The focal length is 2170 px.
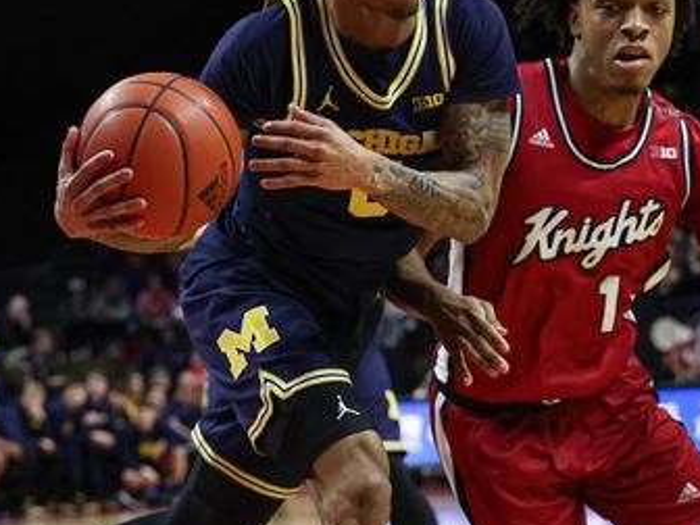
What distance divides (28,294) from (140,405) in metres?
6.11

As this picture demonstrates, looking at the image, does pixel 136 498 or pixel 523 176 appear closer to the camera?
pixel 523 176

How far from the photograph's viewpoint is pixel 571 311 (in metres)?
4.76

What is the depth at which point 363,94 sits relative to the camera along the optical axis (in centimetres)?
449

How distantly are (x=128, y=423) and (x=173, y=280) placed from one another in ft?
19.0

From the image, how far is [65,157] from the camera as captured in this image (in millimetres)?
4236

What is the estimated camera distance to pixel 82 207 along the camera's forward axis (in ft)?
13.7

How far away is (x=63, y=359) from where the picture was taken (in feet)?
77.7

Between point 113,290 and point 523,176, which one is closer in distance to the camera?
point 523,176

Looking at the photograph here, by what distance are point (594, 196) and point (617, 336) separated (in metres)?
0.33

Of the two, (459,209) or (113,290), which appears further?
(113,290)

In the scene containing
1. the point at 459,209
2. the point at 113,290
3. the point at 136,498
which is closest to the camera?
the point at 459,209

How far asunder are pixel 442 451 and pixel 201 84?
3.48 ft

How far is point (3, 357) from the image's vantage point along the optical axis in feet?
70.9

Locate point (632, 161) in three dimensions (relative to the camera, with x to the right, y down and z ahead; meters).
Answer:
(0.62, -0.22, 4.74)

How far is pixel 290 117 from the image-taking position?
13.3 feet

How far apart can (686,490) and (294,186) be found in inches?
44.6

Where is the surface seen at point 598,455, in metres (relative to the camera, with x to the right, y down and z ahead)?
(0.54, 0.42, 4.72)

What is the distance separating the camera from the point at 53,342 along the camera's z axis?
77.8ft

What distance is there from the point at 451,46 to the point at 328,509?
1015mm

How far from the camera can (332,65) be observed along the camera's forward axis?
14.7ft

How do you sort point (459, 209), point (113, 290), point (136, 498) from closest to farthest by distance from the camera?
point (459, 209)
point (136, 498)
point (113, 290)

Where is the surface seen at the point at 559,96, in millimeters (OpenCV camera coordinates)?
(466, -368, 4835)
